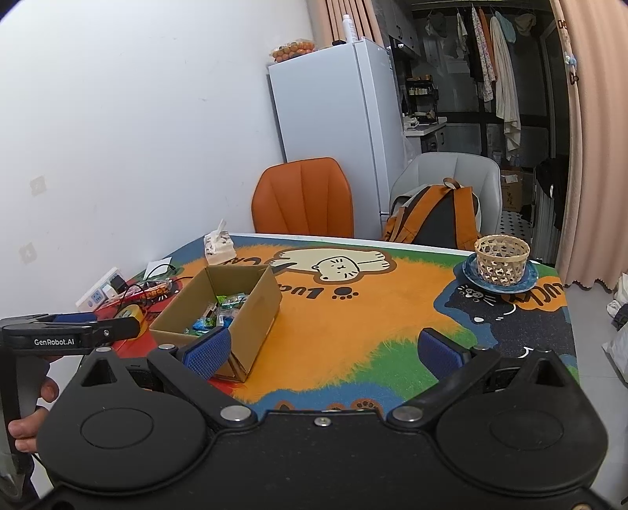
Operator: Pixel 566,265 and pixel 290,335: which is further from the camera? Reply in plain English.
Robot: Between pixel 566,265 and pixel 290,335, the one lying at greater depth is pixel 566,265.
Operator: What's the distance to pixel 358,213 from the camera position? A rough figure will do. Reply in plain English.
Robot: Seen from the camera, pixel 358,213 lies at a depth of 1.4 m.
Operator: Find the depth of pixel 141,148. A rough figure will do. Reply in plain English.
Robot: The camera depth at pixel 141,148 is 0.8 m.
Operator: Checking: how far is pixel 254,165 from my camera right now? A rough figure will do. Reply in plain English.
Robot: From the viewpoint of this photo, pixel 254,165 is 1.3 m away.
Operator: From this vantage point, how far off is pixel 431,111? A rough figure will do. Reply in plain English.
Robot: The depth of pixel 431,111 is 2.7 m.
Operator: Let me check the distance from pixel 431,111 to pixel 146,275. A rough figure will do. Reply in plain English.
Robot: distance from pixel 431,111 to pixel 146,275 is roughly 3.0 m
